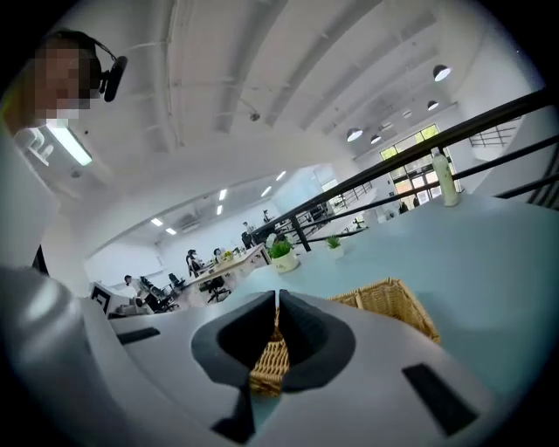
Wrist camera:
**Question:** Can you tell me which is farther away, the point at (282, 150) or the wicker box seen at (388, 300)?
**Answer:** point at (282, 150)

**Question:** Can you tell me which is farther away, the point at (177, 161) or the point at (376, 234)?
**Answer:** point at (177, 161)

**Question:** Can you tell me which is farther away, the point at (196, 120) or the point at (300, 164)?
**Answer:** point at (300, 164)

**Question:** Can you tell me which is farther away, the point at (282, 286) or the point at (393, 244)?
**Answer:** point at (282, 286)

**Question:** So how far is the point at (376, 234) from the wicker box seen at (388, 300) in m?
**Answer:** 0.40

